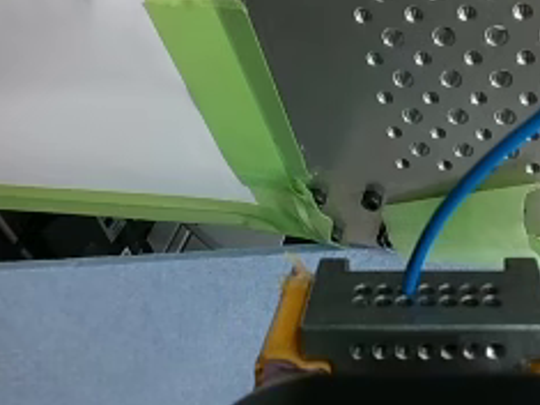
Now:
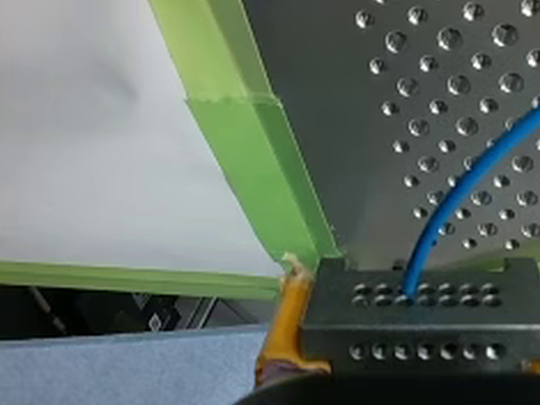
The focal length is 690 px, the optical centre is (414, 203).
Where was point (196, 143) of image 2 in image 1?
[156, 53]
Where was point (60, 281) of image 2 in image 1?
[18, 204]
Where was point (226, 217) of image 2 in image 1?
[190, 135]
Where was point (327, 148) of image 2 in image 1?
[296, 60]
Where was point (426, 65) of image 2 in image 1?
out of view
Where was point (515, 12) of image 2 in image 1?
out of view
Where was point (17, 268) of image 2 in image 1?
out of view
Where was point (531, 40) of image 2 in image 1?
out of view
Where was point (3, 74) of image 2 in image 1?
out of view
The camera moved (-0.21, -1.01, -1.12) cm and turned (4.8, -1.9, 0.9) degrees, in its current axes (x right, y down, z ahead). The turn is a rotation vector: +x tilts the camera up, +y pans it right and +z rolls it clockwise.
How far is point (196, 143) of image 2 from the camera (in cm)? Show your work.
In image 1: (156, 53)
Lens distortion: small
Corrected for the turn = (156, 53) rotated by (-4.8, 1.9, -0.9) degrees = (183, 118)
Parallax in y = 118 - 143 = -25 px
Pixels from centre = 118 - 203 = -85 px
Depth = (focal length × move down - pixels from centre × move ahead) / parallax = (690 × (-1.01) - (-85) × (-1.12)) / (-25) = (-696.9 - 95.2) / (-25) = -792.1 / (-25) = 31.7 cm
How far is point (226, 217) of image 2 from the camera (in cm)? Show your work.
In image 1: (190, 135)
Lens distortion: small
Corrected for the turn = (190, 135) rotated by (-4.8, 1.9, -0.9) degrees = (215, 197)
Parallax in y = 197 - 217 = -20 px
Pixels from centre = 197 - 203 = -6 px
Depth = (focal length × move down - pixels from centre × move ahead) / parallax = (690 × (-1.01) - (-6) × (-1.12)) / (-20) = (-696.9 - 6.72) / (-20) = -703.62 / (-20) = 35.2 cm
